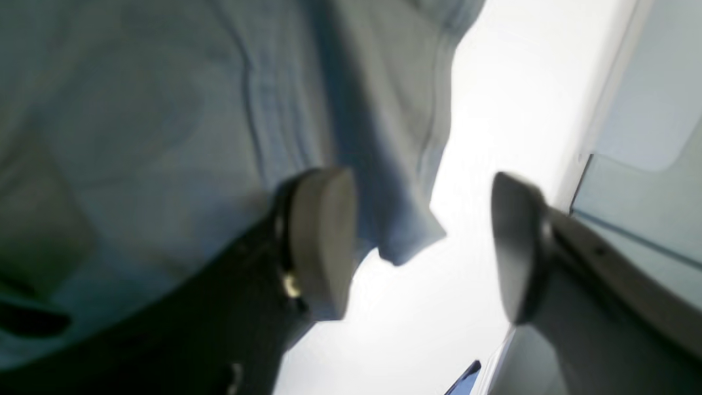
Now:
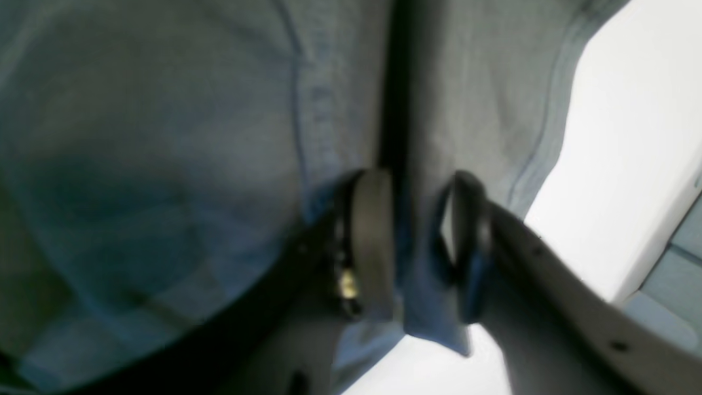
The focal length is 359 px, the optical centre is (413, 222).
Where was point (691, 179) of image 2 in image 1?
[575, 153]
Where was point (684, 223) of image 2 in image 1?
[579, 190]
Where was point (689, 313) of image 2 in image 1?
hidden
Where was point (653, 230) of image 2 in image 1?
[554, 198]
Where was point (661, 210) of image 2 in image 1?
[556, 180]
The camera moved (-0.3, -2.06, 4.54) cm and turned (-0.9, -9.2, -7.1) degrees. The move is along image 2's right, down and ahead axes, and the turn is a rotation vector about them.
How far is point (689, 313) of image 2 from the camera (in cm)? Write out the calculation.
Same point in image 1: hidden, so can't triangulate
Depth ≈ 49.7 cm
